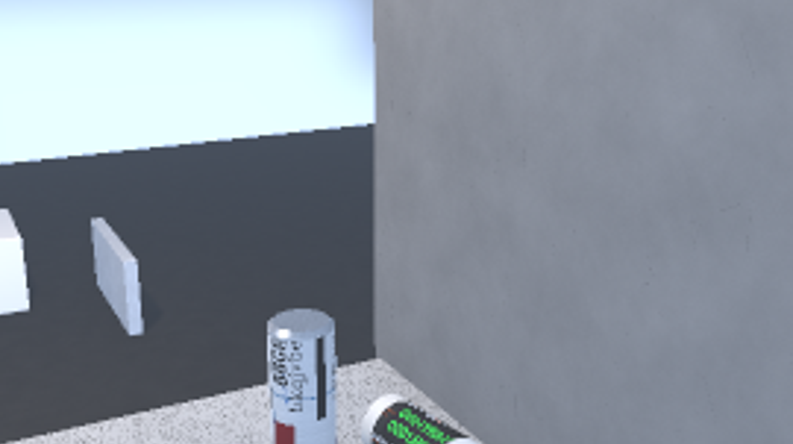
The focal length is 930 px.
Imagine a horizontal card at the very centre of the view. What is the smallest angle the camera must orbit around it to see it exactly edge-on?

17 deg

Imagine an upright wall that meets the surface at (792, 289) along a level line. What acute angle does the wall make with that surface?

0 deg

